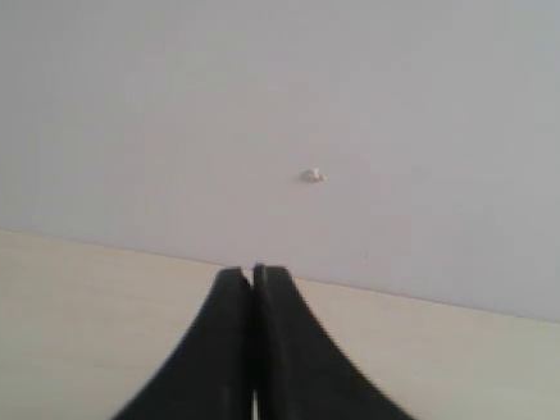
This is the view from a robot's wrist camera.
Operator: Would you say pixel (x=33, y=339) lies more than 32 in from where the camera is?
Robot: No
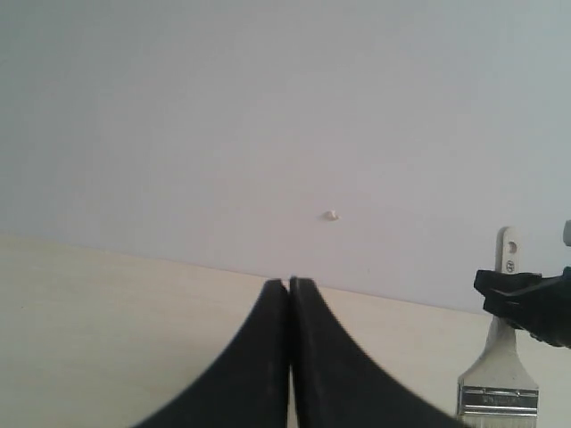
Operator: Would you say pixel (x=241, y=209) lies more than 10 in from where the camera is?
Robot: Yes
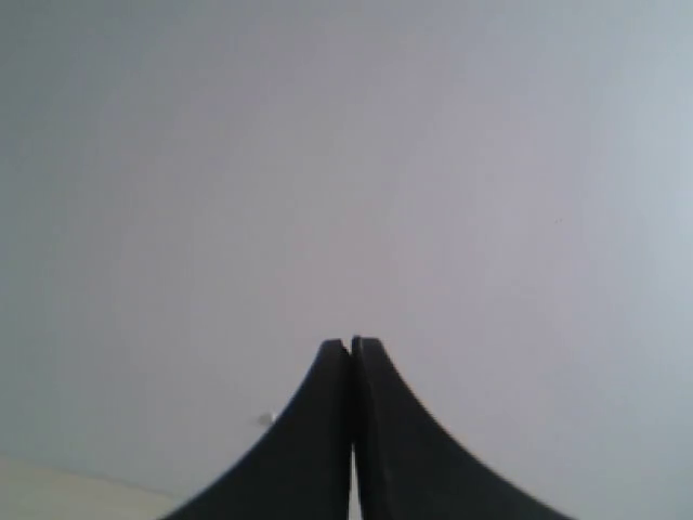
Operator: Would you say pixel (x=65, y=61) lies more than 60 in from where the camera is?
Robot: No
